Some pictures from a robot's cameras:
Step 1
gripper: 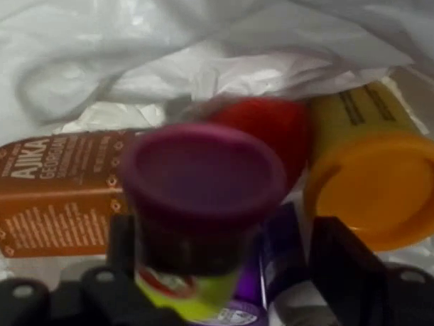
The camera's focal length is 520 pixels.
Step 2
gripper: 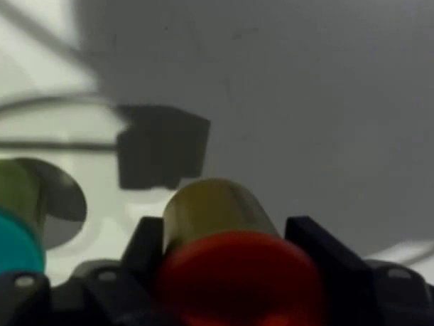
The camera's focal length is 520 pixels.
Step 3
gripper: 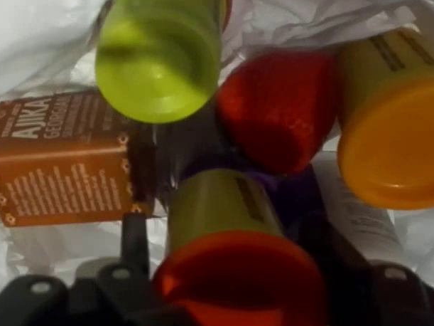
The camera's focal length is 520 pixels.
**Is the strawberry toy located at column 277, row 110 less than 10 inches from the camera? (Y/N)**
Y

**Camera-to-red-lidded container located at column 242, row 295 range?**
5.8 inches

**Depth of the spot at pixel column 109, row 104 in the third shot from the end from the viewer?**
8.9 inches

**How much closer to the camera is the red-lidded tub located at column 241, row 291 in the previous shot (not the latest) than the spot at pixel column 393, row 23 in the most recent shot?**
2.1 inches

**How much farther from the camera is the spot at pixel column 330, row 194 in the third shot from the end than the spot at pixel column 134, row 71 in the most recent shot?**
1.6 inches

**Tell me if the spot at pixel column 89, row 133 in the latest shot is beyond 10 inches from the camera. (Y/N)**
N

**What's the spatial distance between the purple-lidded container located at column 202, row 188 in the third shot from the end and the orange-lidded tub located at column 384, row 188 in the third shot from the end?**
2.8 inches

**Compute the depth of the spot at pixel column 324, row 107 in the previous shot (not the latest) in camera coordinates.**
9.2 inches

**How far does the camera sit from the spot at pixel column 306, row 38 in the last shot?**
7.8 inches

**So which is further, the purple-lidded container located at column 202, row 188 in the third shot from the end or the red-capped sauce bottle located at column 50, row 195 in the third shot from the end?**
the red-capped sauce bottle

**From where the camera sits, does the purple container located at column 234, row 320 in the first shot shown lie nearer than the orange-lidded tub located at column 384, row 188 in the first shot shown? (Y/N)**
N

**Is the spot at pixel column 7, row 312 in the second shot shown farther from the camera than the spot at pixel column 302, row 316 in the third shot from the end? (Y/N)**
N

